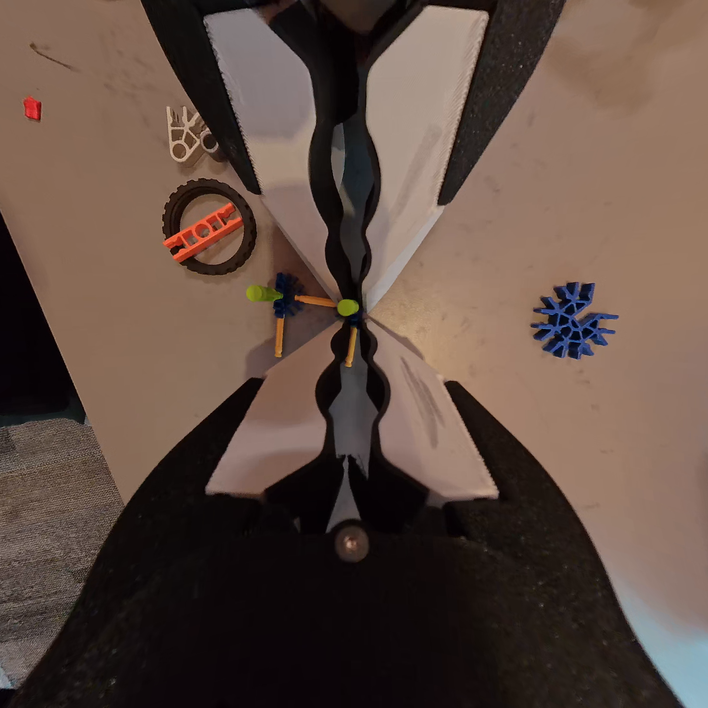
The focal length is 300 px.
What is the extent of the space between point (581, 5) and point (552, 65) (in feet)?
0.08

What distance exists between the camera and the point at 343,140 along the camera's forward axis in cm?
13.8

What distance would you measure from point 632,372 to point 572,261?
0.07 meters

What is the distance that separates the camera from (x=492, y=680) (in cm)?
3.8

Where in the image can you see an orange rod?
(352, 346)

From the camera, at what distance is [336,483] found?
0.561 ft

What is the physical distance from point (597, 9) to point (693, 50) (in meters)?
0.05

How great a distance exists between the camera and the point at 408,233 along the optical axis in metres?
0.10

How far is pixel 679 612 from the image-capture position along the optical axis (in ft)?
0.58

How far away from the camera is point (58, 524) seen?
1.03 metres

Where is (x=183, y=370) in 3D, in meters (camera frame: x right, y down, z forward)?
(-0.094, 0.009, 0.165)

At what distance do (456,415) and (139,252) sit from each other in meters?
0.17

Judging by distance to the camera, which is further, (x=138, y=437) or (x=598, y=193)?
(x=138, y=437)

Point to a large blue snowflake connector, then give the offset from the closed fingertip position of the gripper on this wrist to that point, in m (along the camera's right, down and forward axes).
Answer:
(574, 320), offset (0.108, -0.002, -0.007)

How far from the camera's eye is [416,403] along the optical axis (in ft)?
0.28

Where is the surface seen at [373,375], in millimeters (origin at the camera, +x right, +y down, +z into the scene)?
(7, 7, 102)

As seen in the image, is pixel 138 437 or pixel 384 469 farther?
pixel 138 437

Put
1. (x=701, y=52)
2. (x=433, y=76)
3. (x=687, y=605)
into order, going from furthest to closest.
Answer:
(x=687, y=605), (x=701, y=52), (x=433, y=76)

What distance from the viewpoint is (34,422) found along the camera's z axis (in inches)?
37.89
